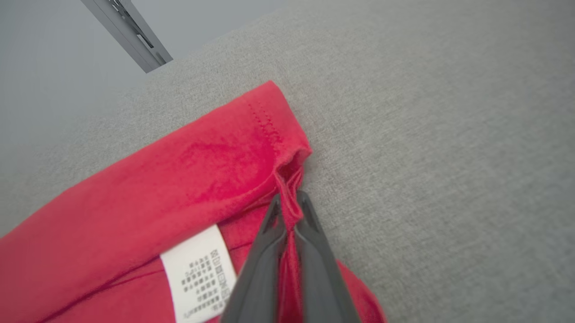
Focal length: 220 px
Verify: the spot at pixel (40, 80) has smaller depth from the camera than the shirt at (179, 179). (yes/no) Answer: no
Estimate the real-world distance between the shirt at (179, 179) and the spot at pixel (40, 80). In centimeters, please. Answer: 60.7
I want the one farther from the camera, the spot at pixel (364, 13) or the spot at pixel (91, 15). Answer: spot at pixel (91, 15)
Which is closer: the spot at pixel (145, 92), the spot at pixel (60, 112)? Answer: spot at pixel (145, 92)
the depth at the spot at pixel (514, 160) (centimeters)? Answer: 8.4
